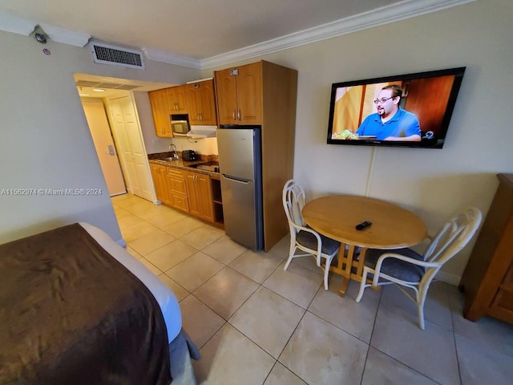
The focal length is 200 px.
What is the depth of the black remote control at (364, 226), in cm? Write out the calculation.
Opposite edges: (355, 229), (371, 221)
Actual size across the line of sight ≈ 14.4 cm
Apparent size = sqrt((371 - 355)^2 + (229 - 221)^2) = 18 px
Depth = focal length * actual size / apparent size = 200 * 14.4 / 18 = 160.0 cm
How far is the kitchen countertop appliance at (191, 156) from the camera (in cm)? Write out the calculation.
Opposite edges: (181, 155), (198, 155)
Actual size across the line of sight ≈ 31.0 cm
Apparent size = 198 - 181 = 17 px
Depth = focal length * actual size / apparent size = 200 * 31.0 / 17 = 364.7 cm
